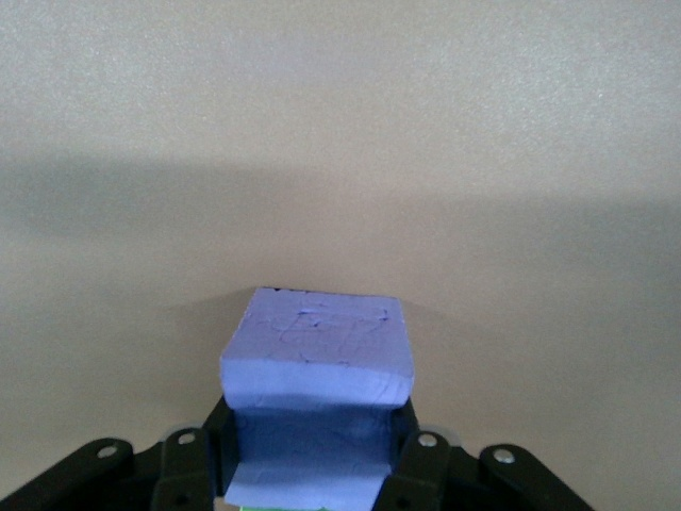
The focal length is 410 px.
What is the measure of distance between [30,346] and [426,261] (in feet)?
0.60

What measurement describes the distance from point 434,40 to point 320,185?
0.07 metres

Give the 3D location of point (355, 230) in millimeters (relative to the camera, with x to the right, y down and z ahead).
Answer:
(5, -12, 170)

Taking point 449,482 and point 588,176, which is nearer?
point 449,482

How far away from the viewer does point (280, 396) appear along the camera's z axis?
12.6cm

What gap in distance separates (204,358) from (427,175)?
127 mm

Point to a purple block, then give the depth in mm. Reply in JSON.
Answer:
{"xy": [314, 362], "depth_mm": 124}

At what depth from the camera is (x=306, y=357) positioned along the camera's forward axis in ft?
0.41

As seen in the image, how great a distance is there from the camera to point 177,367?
19.0cm

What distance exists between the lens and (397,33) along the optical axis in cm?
14.9

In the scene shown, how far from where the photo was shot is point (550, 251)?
0.563 ft

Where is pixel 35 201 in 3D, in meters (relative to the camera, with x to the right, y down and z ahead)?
(-0.128, -0.024, 0.169)

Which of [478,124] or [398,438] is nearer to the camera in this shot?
[398,438]

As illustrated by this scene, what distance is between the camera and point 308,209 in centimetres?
16.8

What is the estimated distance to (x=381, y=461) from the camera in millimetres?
132

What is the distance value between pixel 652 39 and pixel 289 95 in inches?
5.27

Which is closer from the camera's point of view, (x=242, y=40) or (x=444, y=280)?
(x=242, y=40)

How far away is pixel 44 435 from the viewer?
0.20 meters
